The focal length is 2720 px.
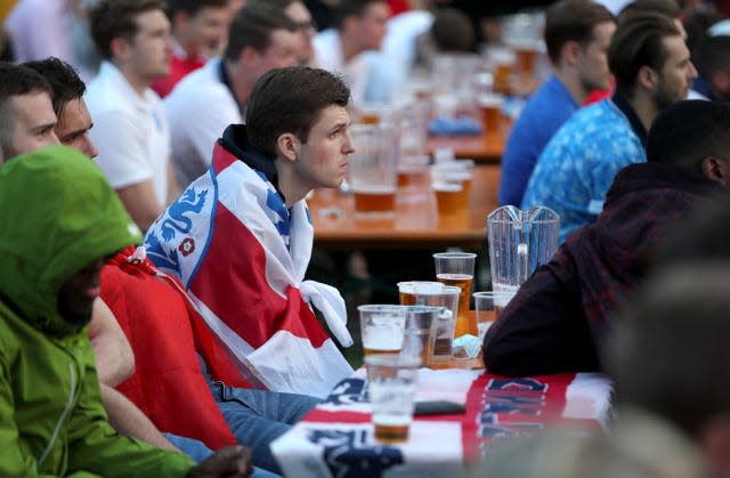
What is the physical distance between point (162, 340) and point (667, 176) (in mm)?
1136

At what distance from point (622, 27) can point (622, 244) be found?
4082mm

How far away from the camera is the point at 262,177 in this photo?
7016mm

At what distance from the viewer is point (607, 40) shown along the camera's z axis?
1130cm

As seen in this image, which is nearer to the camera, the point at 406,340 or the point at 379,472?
the point at 379,472

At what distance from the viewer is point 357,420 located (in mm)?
4816

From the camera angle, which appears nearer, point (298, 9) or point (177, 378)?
point (177, 378)

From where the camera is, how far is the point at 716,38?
40.3 feet

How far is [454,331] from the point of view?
6.17 m

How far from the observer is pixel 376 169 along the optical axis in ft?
34.9

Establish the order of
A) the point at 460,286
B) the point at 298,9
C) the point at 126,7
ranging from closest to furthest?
1. the point at 460,286
2. the point at 126,7
3. the point at 298,9

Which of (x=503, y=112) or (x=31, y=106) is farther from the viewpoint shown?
(x=503, y=112)

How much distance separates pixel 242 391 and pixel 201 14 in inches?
350

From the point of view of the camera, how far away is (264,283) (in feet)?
22.5

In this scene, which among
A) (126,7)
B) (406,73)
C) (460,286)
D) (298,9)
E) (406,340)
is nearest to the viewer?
(406,340)

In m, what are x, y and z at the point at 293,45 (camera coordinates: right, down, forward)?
(-0.32, -0.88, 12.32)

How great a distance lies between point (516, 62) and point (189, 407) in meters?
14.9

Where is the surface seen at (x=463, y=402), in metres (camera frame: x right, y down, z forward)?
(0.19, 0.31, 5.12)

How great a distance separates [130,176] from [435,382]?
5.28 meters

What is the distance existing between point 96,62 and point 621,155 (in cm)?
784

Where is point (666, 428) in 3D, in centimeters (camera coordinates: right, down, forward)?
(29, 18, 263)

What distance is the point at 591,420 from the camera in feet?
16.3

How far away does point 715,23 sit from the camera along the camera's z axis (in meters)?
14.2
